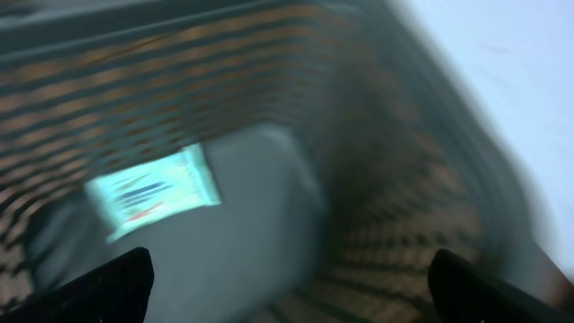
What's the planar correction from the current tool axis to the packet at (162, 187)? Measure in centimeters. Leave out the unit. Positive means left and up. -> (15.6, -11.5)
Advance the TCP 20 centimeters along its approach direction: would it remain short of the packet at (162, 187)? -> Yes
